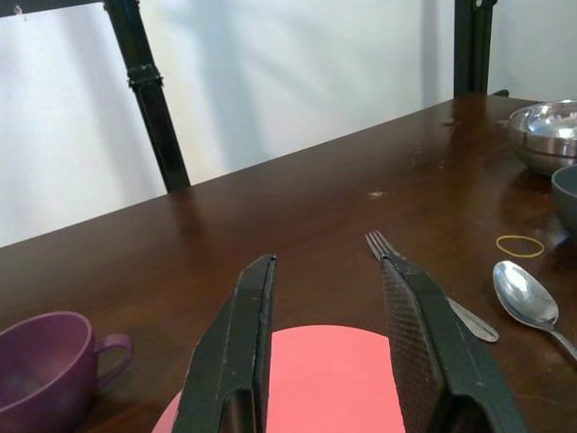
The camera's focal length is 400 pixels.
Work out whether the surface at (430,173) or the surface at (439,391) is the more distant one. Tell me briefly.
It's the surface at (430,173).

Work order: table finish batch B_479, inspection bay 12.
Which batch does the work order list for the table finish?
Batch B_479

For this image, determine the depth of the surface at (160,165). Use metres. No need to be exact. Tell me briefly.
I'd say 0.75 m.

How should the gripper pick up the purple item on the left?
Grip it gently by its handle or rim and keep it upright.

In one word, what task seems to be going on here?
Tidying

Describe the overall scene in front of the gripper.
A dark, glossy brown table holds a purple cup, a pink round item, a fork, a spoon, a thin yellow loop and a couple of bowls. Two dark gripper fingers reach in from the bottom, and a pale backdrop with black posts stands behind the table.

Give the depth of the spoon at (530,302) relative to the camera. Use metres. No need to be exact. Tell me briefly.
Maybe 0.30 m.

